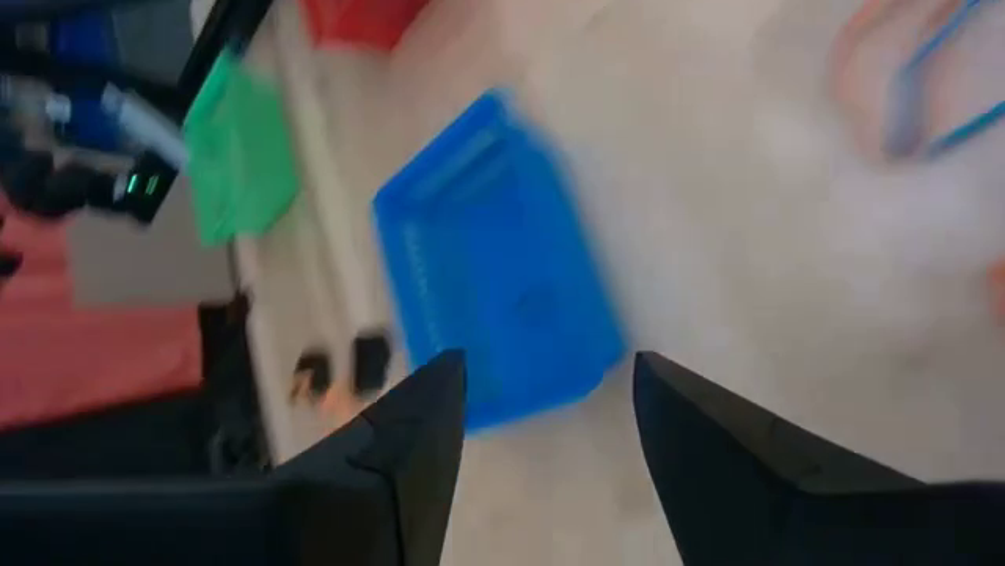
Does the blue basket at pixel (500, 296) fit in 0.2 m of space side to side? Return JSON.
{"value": true}

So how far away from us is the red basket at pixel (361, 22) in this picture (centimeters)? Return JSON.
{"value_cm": 35.3}

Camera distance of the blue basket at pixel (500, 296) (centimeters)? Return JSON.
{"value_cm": 31.6}

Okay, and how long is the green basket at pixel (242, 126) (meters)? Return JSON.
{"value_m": 0.171}

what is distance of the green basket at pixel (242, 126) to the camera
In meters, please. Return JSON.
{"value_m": 0.455}

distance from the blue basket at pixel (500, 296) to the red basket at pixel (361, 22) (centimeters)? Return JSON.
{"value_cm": 21.6}

